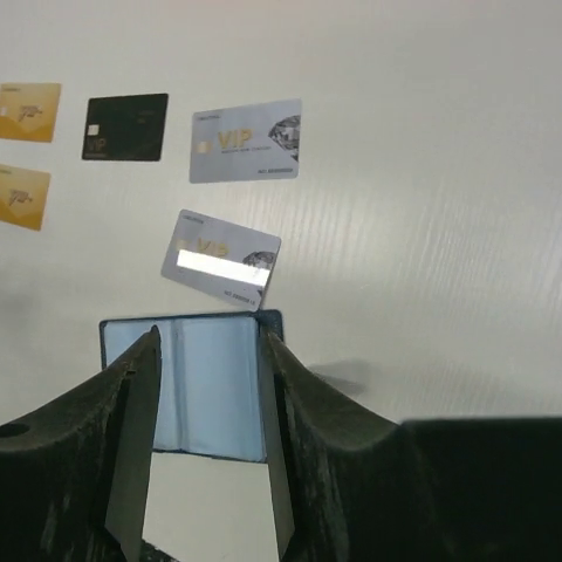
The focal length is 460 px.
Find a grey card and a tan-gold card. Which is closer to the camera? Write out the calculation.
Grey card: pixel (246, 143), depth ≈ 33.0 cm
Tan-gold card: pixel (28, 105), depth ≈ 43.7 cm
Compare the depths: 33.0 < 43.7
Closer to the camera: grey card
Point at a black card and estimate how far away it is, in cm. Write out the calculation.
Pixel: (124, 129)
Edge pixels: (124, 159), (125, 96)
Span in the image = √((125 - 124)² + (159 - 96)²) = 63 px
Actual span ≈ 5.4 cm
Distance from the camera = focal length × actual span / span in the image = 460 × 5.4 / 63 = 39.4 cm
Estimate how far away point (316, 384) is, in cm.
9.9
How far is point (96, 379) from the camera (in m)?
0.104
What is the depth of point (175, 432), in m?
0.342
